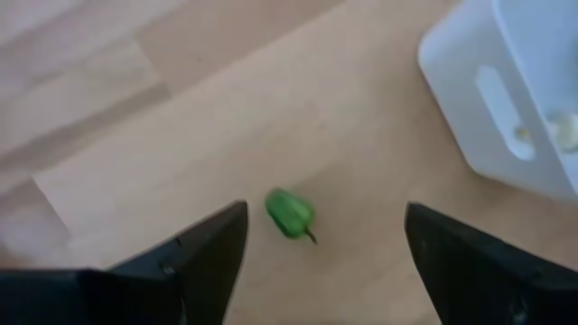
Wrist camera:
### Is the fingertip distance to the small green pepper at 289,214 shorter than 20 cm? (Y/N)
Y

